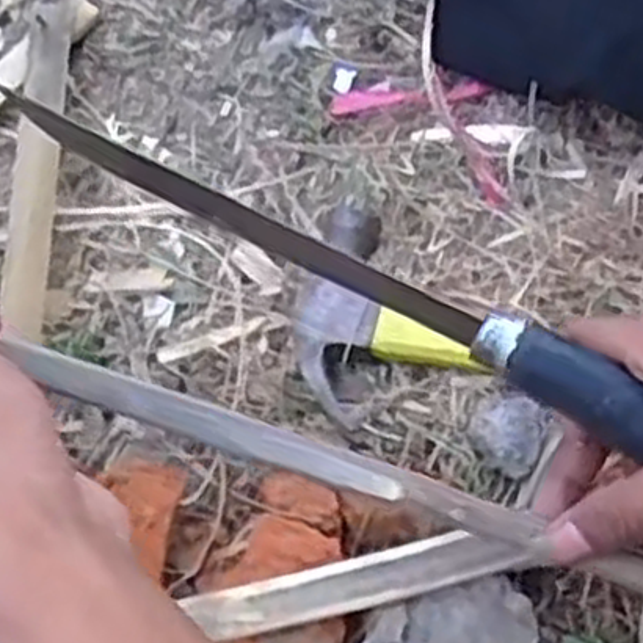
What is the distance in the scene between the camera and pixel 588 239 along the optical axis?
0.47 m

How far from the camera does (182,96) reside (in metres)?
0.55

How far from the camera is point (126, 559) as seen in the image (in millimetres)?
319

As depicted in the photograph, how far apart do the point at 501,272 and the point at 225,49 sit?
18.1cm

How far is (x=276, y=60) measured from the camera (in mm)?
535

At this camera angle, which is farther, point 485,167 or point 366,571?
point 485,167

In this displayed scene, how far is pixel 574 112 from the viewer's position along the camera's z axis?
1.639ft

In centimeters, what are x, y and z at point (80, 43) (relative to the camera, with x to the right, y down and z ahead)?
(-11.8, -13.7, 56.8)

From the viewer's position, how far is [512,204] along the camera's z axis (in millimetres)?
484

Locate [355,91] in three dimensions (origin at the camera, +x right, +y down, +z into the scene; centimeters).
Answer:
(1.5, -10.4, 51.6)

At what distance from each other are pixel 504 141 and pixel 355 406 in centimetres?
13.6

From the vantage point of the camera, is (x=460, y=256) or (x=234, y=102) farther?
(x=234, y=102)

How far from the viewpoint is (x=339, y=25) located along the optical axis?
21.13 inches

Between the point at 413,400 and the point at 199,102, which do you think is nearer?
the point at 413,400

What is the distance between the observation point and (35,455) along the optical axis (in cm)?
33.2

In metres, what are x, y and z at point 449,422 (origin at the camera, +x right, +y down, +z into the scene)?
(0.051, 0.040, 0.450)

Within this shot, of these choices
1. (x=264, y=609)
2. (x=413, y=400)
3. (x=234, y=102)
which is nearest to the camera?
(x=264, y=609)

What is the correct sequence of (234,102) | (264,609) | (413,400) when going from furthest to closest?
1. (234,102)
2. (413,400)
3. (264,609)

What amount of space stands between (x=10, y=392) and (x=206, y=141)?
0.21 m

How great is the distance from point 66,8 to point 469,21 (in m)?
0.20

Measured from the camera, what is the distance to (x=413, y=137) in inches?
19.78

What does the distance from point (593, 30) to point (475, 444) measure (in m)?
0.17
